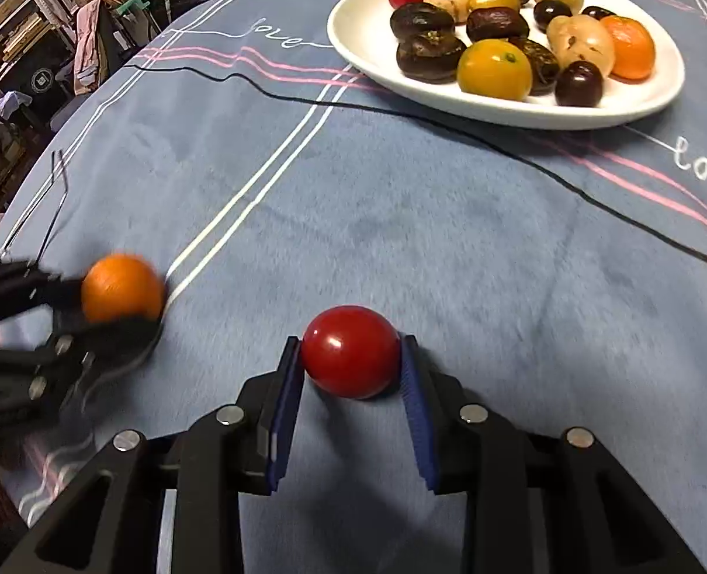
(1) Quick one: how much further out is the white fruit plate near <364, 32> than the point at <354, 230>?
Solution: 0.05 metres
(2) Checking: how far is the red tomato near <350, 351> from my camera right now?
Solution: 0.11 metres
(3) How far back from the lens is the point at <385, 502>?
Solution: 0.11 metres
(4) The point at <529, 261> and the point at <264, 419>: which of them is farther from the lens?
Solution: The point at <529, 261>
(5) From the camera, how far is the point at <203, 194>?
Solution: 0.20 metres
